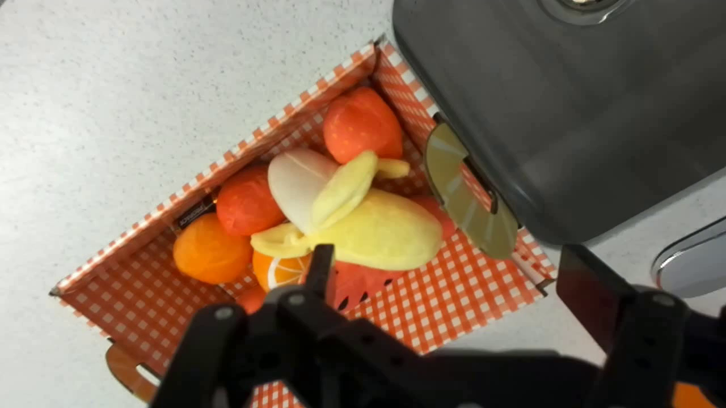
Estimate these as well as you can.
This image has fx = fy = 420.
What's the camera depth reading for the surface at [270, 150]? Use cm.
Estimated at 29.6 cm.

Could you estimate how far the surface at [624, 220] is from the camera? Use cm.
I'd estimate 34.6 cm.

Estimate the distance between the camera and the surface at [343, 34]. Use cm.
Looks like 28.3 cm.

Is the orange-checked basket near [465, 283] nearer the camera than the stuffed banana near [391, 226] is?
no

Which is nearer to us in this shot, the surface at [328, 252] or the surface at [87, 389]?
Closer: the surface at [328, 252]

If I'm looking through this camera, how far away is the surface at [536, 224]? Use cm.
About 35.1 cm.

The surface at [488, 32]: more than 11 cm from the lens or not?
yes

